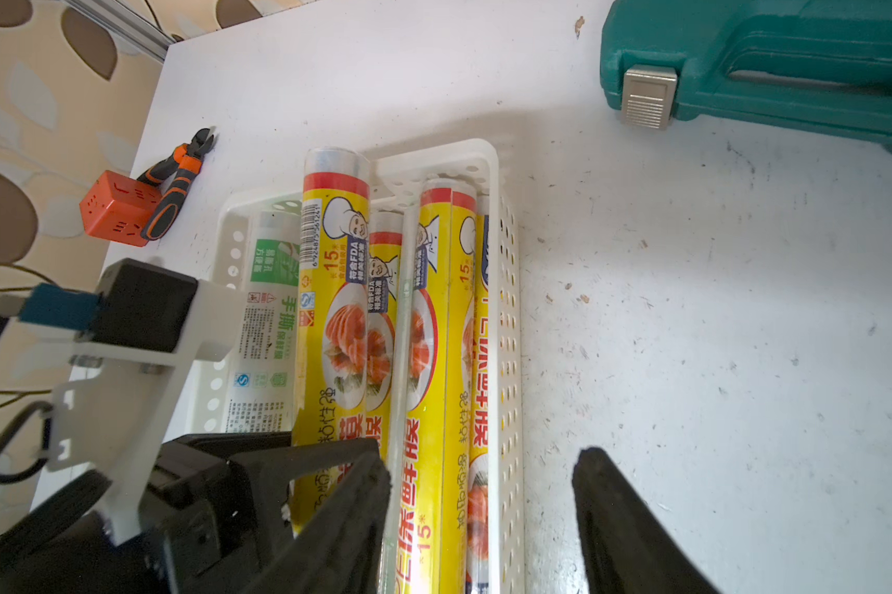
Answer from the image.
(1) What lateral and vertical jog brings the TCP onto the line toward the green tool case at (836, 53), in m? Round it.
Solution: right by 0.20; up by 0.10
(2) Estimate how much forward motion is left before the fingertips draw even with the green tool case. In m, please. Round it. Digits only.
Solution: 0.16
